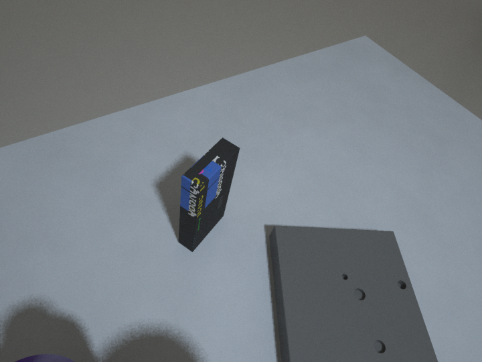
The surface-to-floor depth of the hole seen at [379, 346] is 0.003 meters.
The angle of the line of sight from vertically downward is 38 deg.
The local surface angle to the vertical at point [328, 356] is 90 deg.
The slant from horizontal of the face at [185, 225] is 90 deg.
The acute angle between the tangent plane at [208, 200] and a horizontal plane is 90 deg.
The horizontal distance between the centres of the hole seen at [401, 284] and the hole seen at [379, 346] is 0.054 meters.
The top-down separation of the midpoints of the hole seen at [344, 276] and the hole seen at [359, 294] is 0.016 meters.
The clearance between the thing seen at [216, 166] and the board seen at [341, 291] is 0.043 meters.
